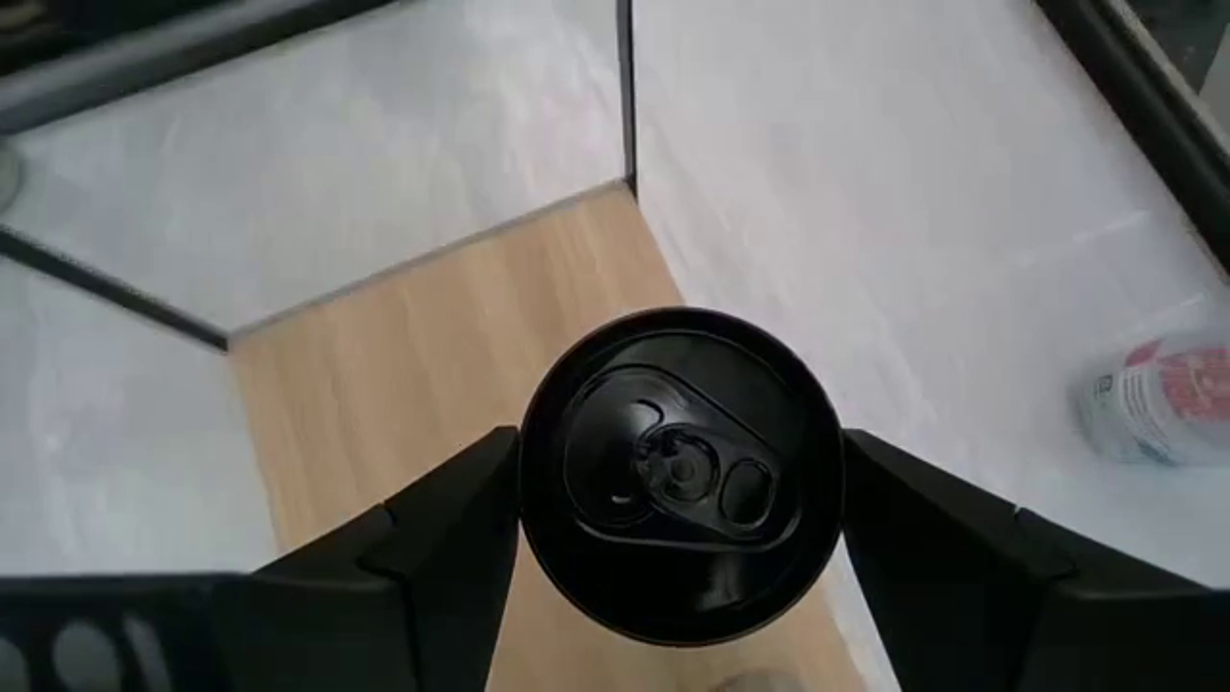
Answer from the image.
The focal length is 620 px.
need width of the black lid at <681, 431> 0.049 m
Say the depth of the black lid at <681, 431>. 0.094 m
